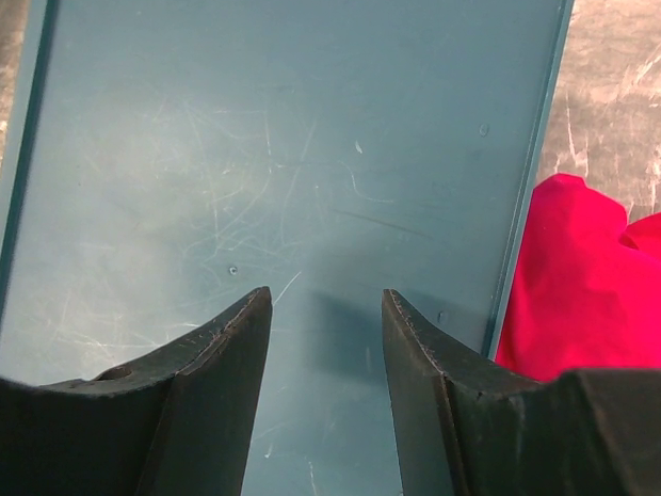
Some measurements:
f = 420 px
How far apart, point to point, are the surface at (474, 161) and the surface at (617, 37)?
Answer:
~25.0cm
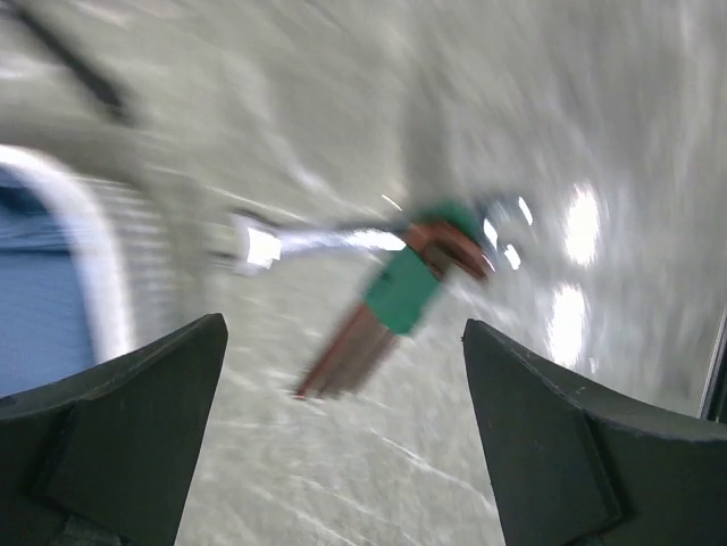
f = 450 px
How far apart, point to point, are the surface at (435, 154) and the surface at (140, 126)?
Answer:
~21.7cm
